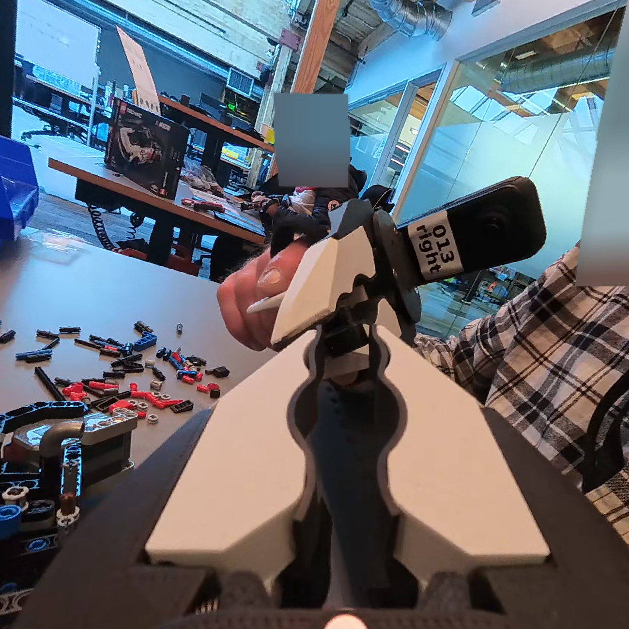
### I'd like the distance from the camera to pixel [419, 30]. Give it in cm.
445.7

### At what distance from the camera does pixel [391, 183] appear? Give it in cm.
514.8

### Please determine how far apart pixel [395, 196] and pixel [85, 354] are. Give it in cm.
439.7

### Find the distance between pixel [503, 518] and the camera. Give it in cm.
6.1

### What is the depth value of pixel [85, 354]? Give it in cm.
35.9

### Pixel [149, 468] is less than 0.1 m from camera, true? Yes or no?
yes

